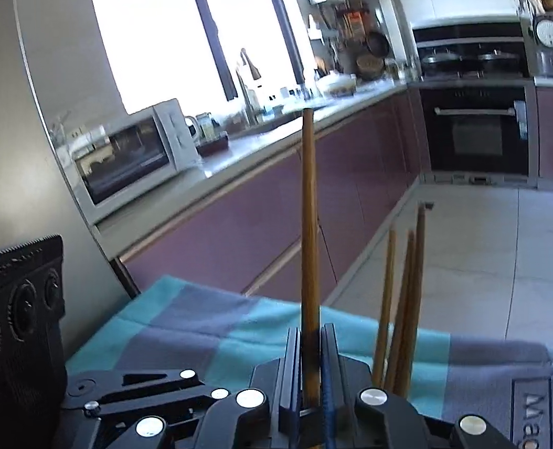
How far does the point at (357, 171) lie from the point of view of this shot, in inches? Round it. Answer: 61 in
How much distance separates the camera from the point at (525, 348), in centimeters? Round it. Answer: 21 cm
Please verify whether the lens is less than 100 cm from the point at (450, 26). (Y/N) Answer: N
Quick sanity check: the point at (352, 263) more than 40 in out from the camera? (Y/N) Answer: Y
